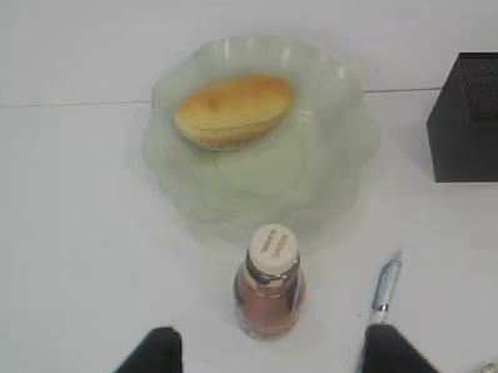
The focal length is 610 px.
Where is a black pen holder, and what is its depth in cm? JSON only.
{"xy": [469, 134], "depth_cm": 52.4}
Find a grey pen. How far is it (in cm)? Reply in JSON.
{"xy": [389, 273], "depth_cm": 55.6}
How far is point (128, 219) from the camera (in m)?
0.585
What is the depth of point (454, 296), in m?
0.556
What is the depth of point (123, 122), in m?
0.629
